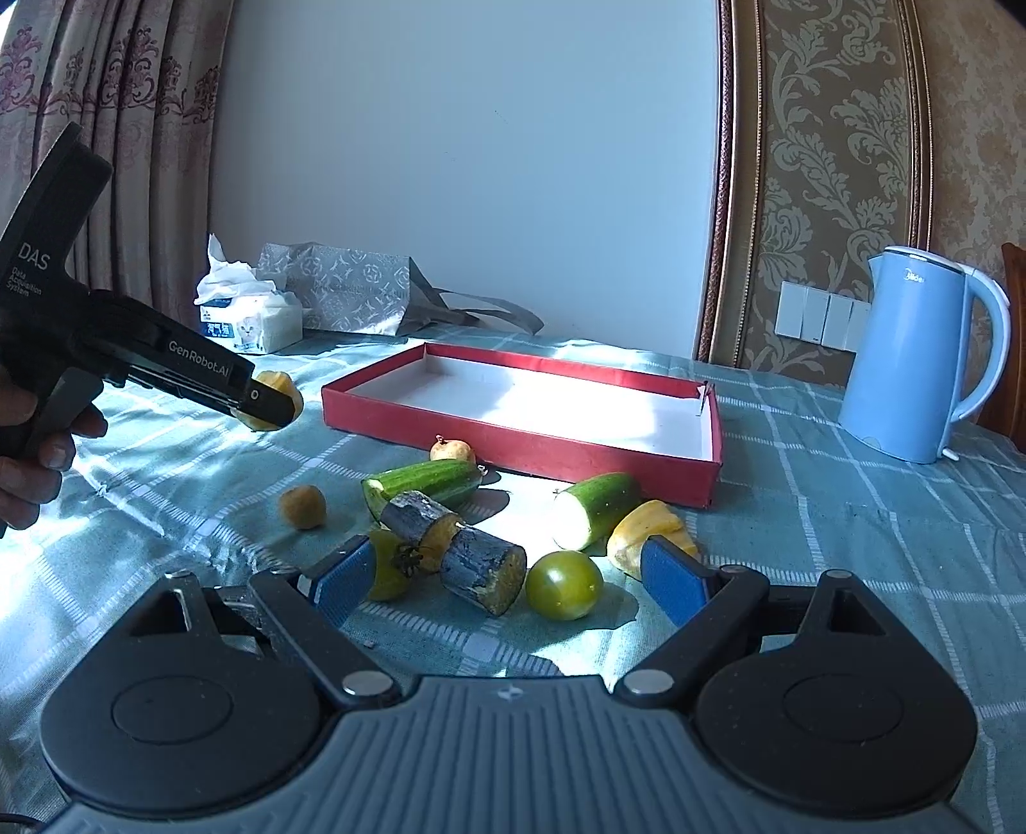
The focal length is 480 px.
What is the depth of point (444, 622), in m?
0.204
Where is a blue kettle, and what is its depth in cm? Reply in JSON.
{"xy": [903, 403], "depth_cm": 39.2}
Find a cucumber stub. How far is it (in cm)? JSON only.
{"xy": [589, 508], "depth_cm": 25.5}
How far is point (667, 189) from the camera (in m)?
0.731
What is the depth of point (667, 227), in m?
0.754
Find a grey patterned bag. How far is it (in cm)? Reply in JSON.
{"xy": [347, 290], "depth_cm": 65.8}
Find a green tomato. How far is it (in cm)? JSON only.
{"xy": [564, 583], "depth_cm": 20.1}
